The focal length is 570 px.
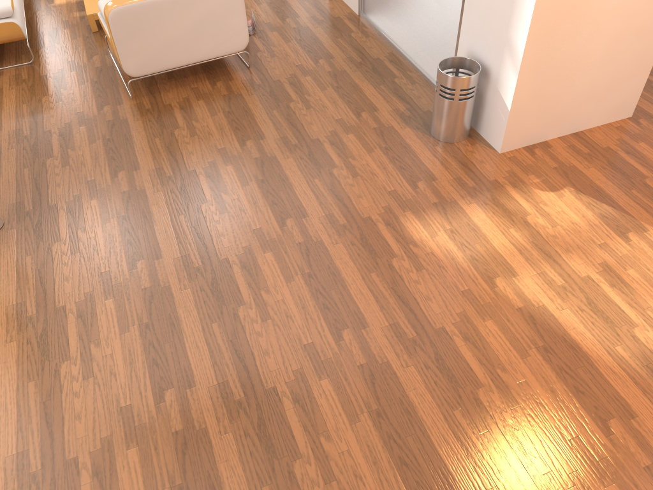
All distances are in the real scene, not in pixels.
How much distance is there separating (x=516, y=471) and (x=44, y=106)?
12.3 feet

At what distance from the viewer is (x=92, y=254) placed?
2.94 m

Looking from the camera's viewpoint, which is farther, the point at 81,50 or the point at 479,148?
the point at 81,50

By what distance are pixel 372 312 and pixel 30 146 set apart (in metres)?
2.53

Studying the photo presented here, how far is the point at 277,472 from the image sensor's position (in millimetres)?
2115

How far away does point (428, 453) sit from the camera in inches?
84.6

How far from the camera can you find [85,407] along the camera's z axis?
2327mm

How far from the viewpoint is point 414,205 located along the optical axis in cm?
314

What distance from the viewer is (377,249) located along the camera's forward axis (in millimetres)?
2906

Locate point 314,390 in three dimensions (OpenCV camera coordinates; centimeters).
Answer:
(-5, 60, 235)

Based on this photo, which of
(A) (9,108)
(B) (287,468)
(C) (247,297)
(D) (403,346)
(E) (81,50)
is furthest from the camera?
(E) (81,50)

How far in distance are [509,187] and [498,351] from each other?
3.73 feet

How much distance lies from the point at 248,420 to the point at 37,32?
415 centimetres

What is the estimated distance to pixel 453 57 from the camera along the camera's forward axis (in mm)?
3384

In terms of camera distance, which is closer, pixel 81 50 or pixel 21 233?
pixel 21 233

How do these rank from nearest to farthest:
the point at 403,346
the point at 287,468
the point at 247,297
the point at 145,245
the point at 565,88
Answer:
the point at 287,468 → the point at 403,346 → the point at 247,297 → the point at 145,245 → the point at 565,88

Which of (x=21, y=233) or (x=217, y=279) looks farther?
(x=21, y=233)

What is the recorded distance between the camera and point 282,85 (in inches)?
160

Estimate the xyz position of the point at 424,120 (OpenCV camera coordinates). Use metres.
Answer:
(0.64, -0.81, 3.71)

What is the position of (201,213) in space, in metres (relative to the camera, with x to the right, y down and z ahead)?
(-0.70, -0.18, 3.14)

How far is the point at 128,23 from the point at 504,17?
7.58ft

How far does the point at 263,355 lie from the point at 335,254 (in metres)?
0.68

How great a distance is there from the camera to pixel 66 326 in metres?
2.62
